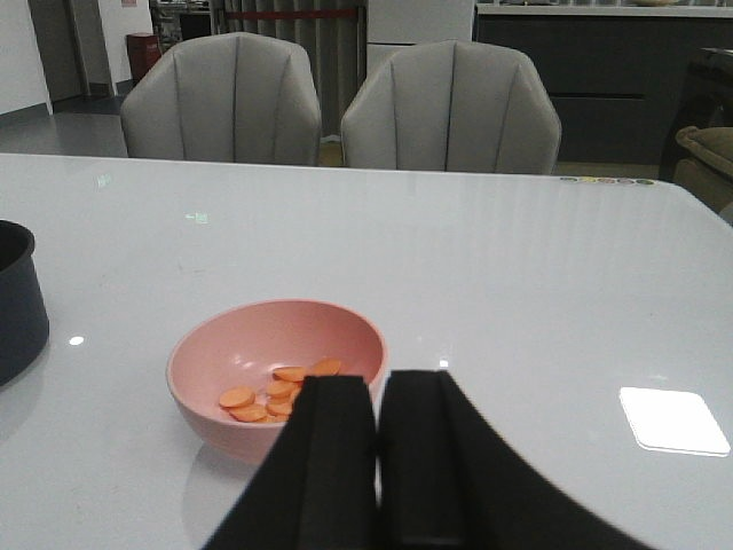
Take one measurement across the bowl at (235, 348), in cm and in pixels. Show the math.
Real size: about 14.2 cm
Edge pixels: (184, 419), (363, 318)
Size in pixels = sqrt((363 - 184)^2 + (419 - 318)^2) = 206 px
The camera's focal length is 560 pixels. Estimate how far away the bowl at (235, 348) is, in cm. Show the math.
Depth = focal length * real size / size in pixels = 560 * 14.2 / 206 = 38.6 cm
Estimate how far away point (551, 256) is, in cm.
62.0
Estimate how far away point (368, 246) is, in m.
0.64
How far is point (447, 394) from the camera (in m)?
0.10
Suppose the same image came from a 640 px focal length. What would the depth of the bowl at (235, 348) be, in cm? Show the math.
Depth = focal length * real size / size in pixels = 640 * 14.2 / 206 = 44.1 cm
